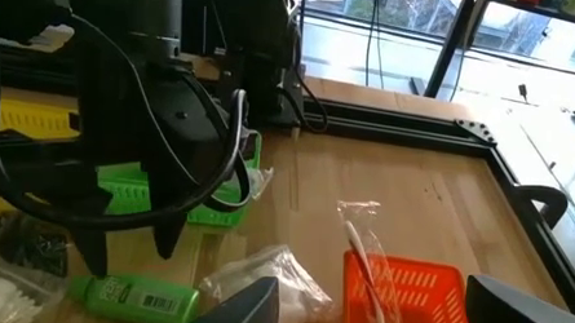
Input: If this image were split down the middle into two tiles, which tile would hold the part of the orange tray located at (433,322), left or right?
Output: Right
Input: Panning which way, left or right, would be sensible if you want the green bottle located at (144,301) centred in the shot?
Output: Left
